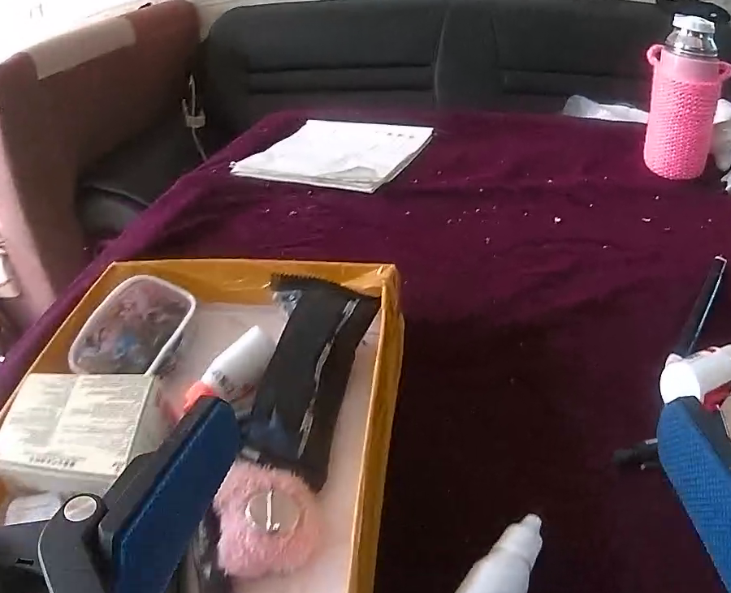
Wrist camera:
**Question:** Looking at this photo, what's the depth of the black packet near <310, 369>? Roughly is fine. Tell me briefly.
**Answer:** It's about 26 cm away.

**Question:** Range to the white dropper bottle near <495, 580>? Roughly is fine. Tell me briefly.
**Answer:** Roughly 18 cm from the viewpoint.

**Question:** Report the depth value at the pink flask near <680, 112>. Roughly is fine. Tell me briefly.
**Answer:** 43 cm or so.

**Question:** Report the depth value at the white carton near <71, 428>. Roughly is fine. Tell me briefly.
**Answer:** About 23 cm.

